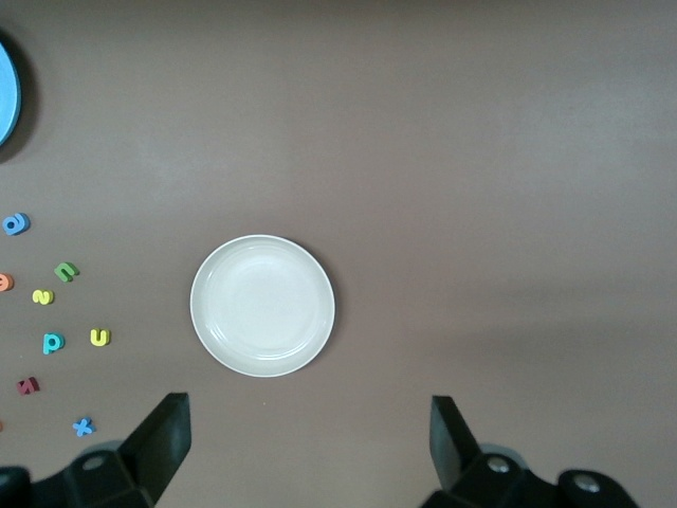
1. Robot self-check: advance 20 centimetres in gripper direction; still short of the beige plate @ <261, 305>? Return a boolean.
true
2. Relative to my gripper, is the beige plate @ <261, 305> on the left or the right?
left
